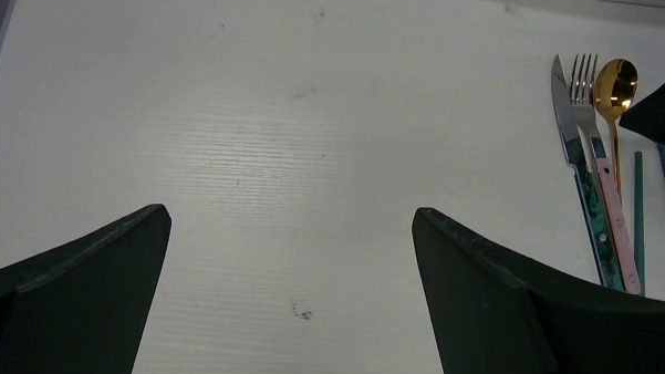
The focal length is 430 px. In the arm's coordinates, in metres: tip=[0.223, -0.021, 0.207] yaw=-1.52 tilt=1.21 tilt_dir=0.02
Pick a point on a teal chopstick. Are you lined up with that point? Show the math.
Teal chopstick: at (638, 241)
Going straight down, the gripper lands at: (281, 269)
Error right in the picture ≈ 0.302 m
Error up in the picture ≈ 0.025 m
Picture right, in the arm's axes = (cos(yaw), sin(yaw)) = (cos(-1.52), sin(-1.52)) = (0.051, -0.999)
Picture up, in the arm's axes = (-sin(yaw), cos(yaw)) = (0.999, 0.051)
Move = error right × picture right + error up × picture up = 0.302 × (0.051, -0.999) + 0.025 × (0.999, 0.051) = (0.040, -0.300) m
Target = tip + move = (0.223, -0.021) + (0.040, -0.300) = (0.263, -0.321) m
Distance to move = √(0.040² + (-0.300)²) = 0.303 m
Lined up (within 0.02 m)? 0.303 ≥ 0.02, so no
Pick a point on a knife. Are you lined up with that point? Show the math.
Knife: at (592, 206)
Going straight down, the gripper lands at: (281, 269)
Error right in the picture ≈ 0.263 m
Error up in the picture ≈ 0.054 m
Picture right, in the arm's axes = (cos(yaw), sin(yaw)) = (cos(-1.52), sin(-1.52)) = (0.051, -0.999)
Picture up, in the arm's axes = (-sin(yaw), cos(yaw)) = (0.999, 0.051)
Move = error right × picture right + error up × picture up = 0.263 × (0.051, -0.999) + 0.054 × (0.999, 0.051) = (0.067, -0.260) m
Target = tip + move = (0.223, -0.021) + (0.067, -0.260) = (0.290, -0.281) m
Distance to move = √(0.067² + (-0.260)²) = 0.268 m
Lined up (within 0.02 m)? 0.268 ≥ 0.02, so no
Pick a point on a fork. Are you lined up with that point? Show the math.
Fork: at (582, 79)
Going straight down, the gripper lands at: (281, 269)
Error right in the picture ≈ 0.282 m
Error up in the picture ≈ 0.179 m
Picture right, in the arm's axes = (cos(yaw), sin(yaw)) = (cos(-1.52), sin(-1.52)) = (0.051, -0.999)
Picture up, in the arm's axes = (-sin(yaw), cos(yaw)) = (0.999, 0.051)
Move = error right × picture right + error up × picture up = 0.282 × (0.051, -0.999) + 0.179 × (0.999, 0.051) = (0.193, -0.273) m
Target = tip + move = (0.223, -0.021) + (0.193, -0.273) = (0.416, -0.294) m
Distance to move = √(0.193² + (-0.273)²) = 0.334 m
Lined up (within 0.02 m)? 0.334 ≥ 0.02, so no
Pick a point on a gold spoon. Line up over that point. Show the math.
Gold spoon: at (616, 81)
Going straight down, the gripper lands at: (281, 269)
Error right in the picture ≈ 0.300 m
Error up in the picture ≈ 0.167 m
Picture right, in the arm's axes = (cos(yaw), sin(yaw)) = (cos(-1.52), sin(-1.52)) = (0.051, -0.999)
Picture up, in the arm's axes = (-sin(yaw), cos(yaw)) = (0.999, 0.051)
Move = error right × picture right + error up × picture up = 0.300 × (0.051, -0.999) + 0.167 × (0.999, 0.051) = (0.182, -0.291) m
Target = tip + move = (0.223, -0.021) + (0.182, -0.291) = (0.405, -0.312) m
Distance to move = √(0.182² + (-0.291)²) = 0.343 m
Lined up before the move (within 0.02 m)? 0.343 ≥ 0.02, so no
